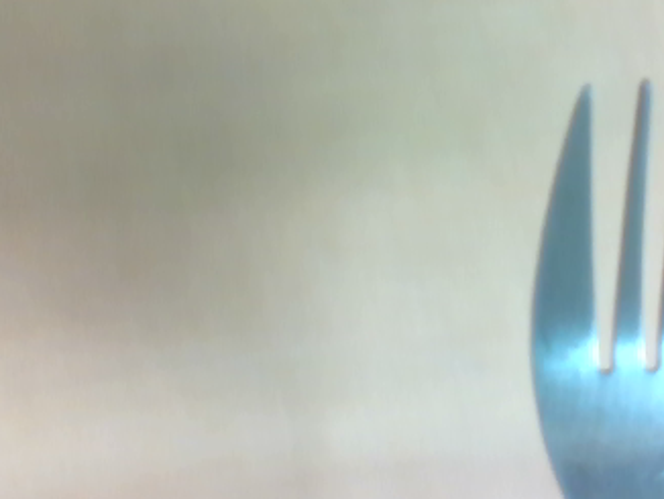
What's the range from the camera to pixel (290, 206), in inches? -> 8.9 in.
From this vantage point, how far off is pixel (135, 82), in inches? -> 9.0 in.
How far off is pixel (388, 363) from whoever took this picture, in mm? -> 225 mm.
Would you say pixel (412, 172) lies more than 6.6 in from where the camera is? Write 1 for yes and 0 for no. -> 1
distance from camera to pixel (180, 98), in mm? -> 227 mm.
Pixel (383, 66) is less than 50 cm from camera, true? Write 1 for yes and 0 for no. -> 1
